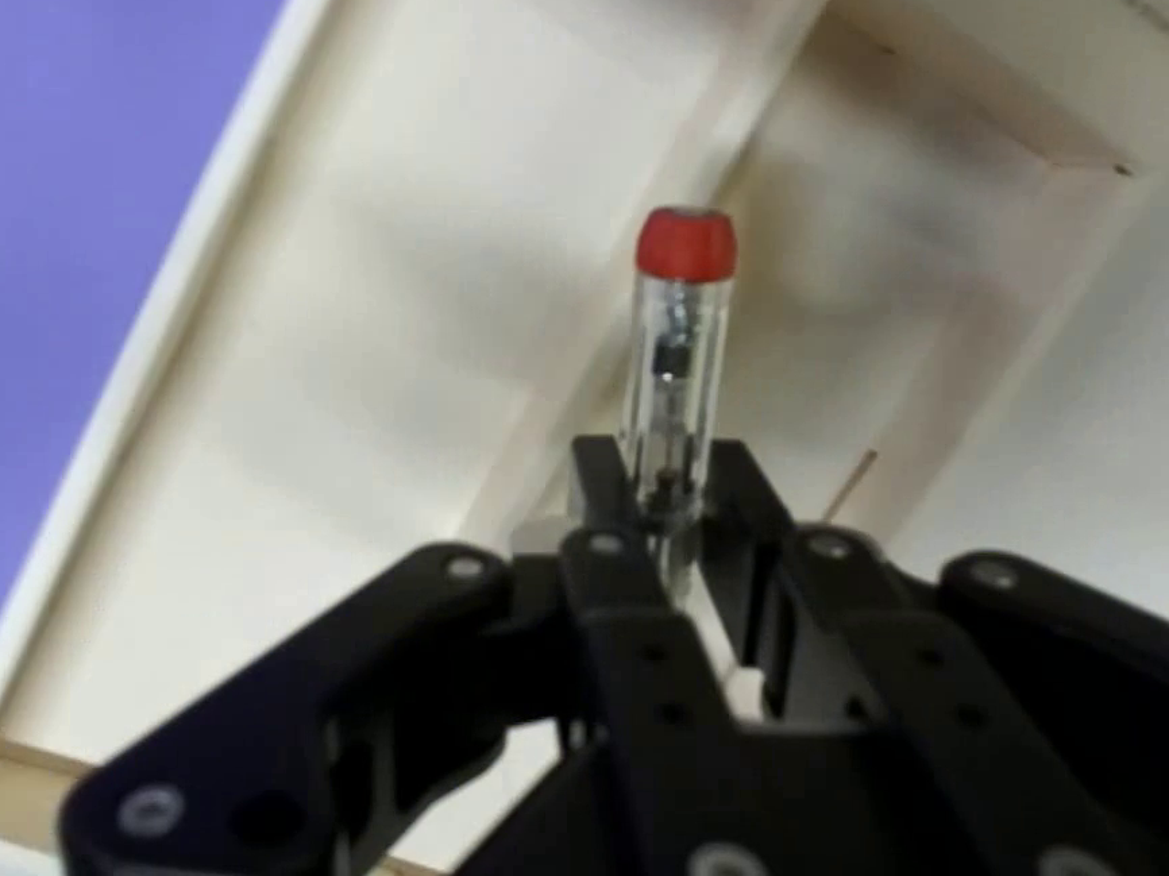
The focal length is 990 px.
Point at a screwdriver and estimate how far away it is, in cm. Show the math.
Pixel: (676, 351)
Edges: (626, 385), (718, 395)
Apparent size = √((718 - 626)² + (395 - 385)²) = 93 px
Physical size ≈ 1.4 cm
Depth = focal length · physical size / apparent size = 990 · 1.4 / 93 = 14.9 cm
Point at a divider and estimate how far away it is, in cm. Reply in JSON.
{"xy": [763, 74], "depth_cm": 22.2}
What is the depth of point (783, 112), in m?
0.23
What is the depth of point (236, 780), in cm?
8.6
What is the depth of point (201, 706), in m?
0.10
